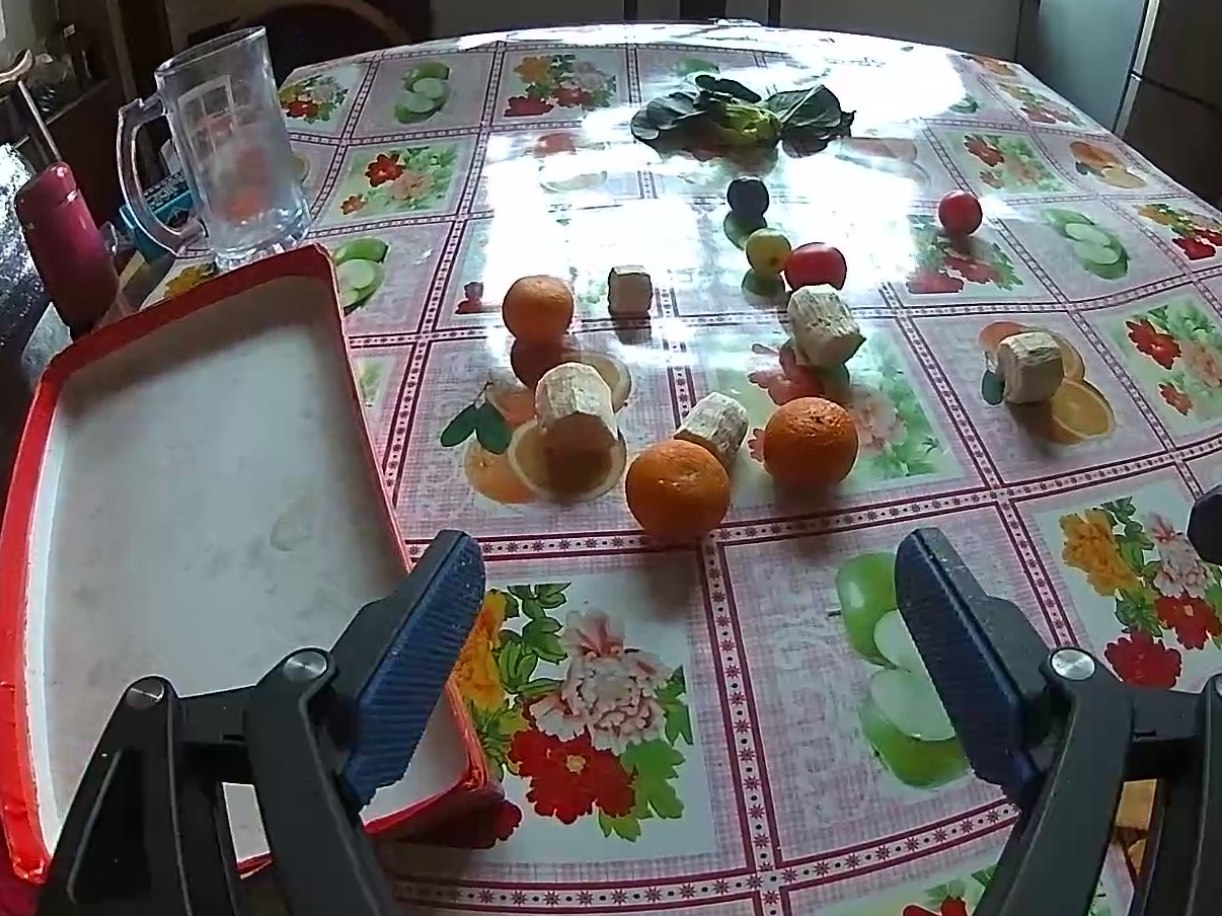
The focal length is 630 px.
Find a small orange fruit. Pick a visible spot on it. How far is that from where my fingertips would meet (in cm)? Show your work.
Where the fingertips would meet: pixel (686, 532), depth ~ 13.1 cm
Small orange fruit: pixel (811, 438), depth ~ 22.0 cm
Forward = object depth - fingertip depth = 22.0 - 13.1 = 8.9 cm
Right of the fingertips ~ 4.5 cm
Down from the fingertips ~ -1.0 cm
Straight-line distance = sqrt(forward**2 + right**2 + down**2) = sqrt(8.9**2 + 4.5**2 + (-1.0)**2) = 10.0 cm
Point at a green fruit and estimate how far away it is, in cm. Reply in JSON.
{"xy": [867, 598], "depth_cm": 20.1}
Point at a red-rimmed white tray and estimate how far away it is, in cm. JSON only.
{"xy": [198, 516], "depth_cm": 20.3}
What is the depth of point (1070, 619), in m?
0.191
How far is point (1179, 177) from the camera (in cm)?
118.6
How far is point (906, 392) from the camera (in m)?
0.278
